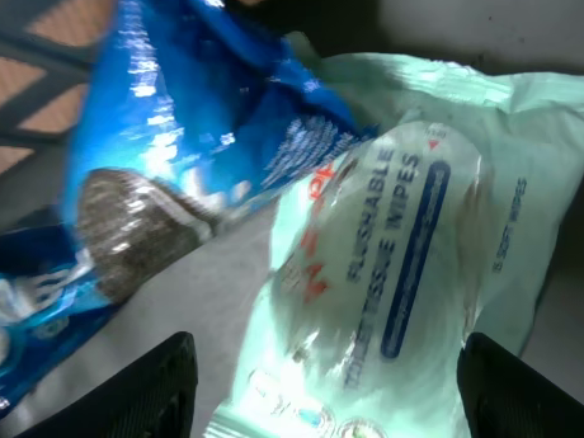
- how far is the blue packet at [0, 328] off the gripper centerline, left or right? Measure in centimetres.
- Left by 9.9 centimeters
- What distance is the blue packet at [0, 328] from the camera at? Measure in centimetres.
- 12.6 centimeters
